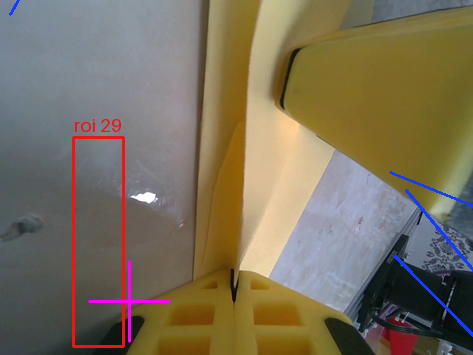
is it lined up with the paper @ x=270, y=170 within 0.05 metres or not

yep

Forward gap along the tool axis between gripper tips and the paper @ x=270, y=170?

Approximately 0.014 metres.

